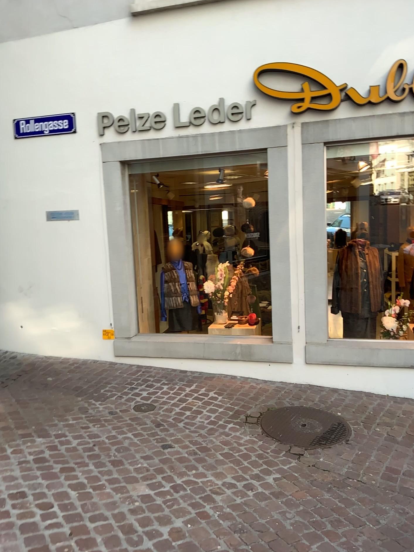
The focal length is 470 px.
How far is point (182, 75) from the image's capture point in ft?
15.1

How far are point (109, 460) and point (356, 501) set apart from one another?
4.99 ft

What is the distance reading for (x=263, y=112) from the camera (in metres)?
4.43

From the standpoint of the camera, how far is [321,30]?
13.8 ft

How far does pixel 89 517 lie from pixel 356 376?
9.54 feet

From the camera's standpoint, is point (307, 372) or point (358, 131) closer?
point (358, 131)

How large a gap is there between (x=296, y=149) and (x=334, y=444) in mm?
2603

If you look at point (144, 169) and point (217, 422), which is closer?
point (217, 422)

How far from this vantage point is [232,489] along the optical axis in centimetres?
277

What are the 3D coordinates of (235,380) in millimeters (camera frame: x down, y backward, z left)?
(1054, -4708, -283)

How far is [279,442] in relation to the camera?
11.4 feet

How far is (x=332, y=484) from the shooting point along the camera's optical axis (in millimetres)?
2893

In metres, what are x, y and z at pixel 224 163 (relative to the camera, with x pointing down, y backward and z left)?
(-1.15, -4.76, -0.18)

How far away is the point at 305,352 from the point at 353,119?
223cm

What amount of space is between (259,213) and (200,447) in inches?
101

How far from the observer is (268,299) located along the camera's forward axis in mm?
4911

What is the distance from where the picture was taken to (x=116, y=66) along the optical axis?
4806 millimetres

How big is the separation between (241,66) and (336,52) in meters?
0.87

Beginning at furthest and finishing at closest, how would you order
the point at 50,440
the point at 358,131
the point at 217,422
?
the point at 358,131
the point at 217,422
the point at 50,440

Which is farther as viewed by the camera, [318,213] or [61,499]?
[318,213]

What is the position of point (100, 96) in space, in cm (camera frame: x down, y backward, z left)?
(-189, -493, 112)

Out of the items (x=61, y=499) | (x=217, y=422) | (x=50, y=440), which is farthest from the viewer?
(x=217, y=422)

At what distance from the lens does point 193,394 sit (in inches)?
171
